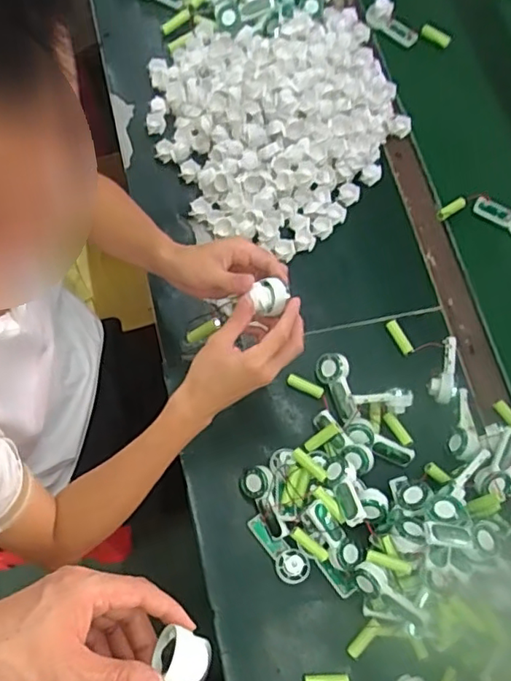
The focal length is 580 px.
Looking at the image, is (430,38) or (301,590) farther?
(430,38)

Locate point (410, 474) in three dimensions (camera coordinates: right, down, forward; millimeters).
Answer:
(197, 173, 748)

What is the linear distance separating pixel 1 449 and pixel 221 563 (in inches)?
12.16

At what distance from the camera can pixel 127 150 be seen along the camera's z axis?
1049 mm

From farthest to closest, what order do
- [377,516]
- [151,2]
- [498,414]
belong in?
1. [151,2]
2. [498,414]
3. [377,516]

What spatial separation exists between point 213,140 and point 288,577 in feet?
2.13

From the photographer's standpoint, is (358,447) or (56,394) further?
(56,394)

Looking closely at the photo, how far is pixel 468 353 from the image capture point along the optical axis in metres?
0.84

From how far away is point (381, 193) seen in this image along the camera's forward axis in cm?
94.8

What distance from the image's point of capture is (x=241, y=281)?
635 millimetres

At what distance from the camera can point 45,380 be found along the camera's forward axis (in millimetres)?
764

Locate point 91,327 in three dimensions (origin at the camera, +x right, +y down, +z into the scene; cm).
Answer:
(-25.7, -2.0, 90.1)

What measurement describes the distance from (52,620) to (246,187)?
716 millimetres

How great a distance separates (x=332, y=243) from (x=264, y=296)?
0.30m

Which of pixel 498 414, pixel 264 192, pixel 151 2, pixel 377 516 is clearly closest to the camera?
pixel 377 516

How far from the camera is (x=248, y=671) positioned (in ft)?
2.10

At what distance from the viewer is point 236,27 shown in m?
1.04

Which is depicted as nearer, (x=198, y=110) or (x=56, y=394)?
(x=56, y=394)

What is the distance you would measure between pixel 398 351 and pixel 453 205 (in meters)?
0.27

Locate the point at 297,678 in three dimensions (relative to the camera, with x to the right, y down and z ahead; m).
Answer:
(0.051, 0.397, 0.641)

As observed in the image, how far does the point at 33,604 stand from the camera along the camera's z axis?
1.097 ft

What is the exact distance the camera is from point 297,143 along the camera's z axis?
3.021 ft

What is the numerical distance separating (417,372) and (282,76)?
1.586ft
